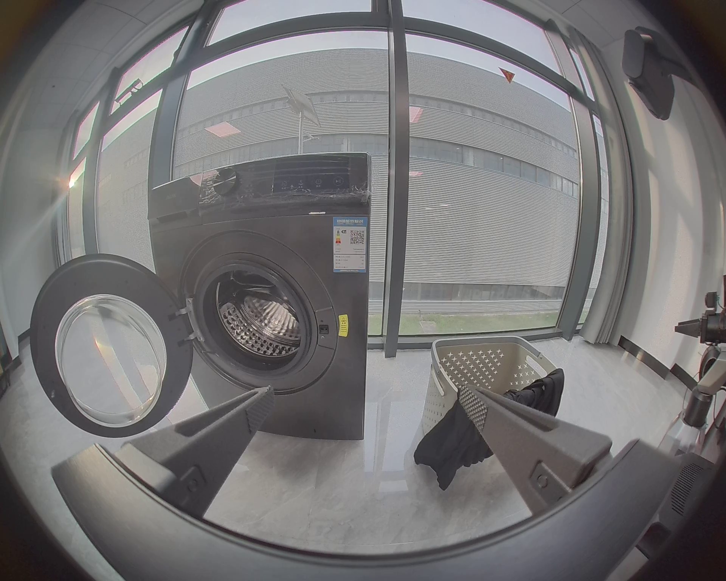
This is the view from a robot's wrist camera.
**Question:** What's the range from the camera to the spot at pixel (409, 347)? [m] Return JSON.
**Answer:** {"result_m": 1.142}

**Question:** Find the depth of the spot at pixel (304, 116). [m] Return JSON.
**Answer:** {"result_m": 0.802}

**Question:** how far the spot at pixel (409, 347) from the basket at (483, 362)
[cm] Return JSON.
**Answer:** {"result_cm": 54.3}

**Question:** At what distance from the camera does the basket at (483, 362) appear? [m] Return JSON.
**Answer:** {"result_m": 0.628}

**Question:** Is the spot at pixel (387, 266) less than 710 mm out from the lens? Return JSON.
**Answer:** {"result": false}

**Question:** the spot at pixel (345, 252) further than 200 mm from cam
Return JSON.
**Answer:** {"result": true}

